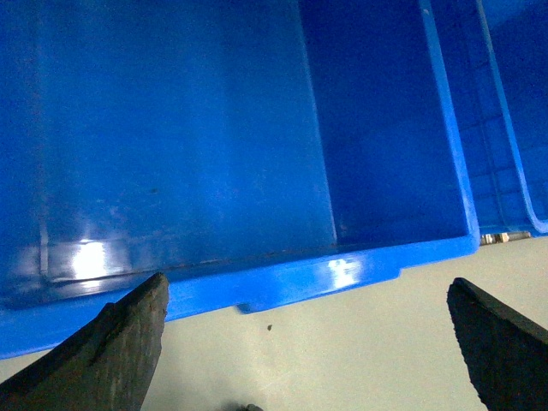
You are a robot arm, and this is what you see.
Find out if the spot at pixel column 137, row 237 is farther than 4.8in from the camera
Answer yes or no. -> yes
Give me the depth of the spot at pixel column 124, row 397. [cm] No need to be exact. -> 8
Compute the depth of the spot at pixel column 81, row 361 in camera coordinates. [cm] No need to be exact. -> 7
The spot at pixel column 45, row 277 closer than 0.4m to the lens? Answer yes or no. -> yes
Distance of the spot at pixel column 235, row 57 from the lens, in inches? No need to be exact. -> 16
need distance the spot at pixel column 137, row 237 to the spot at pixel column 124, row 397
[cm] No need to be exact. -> 24
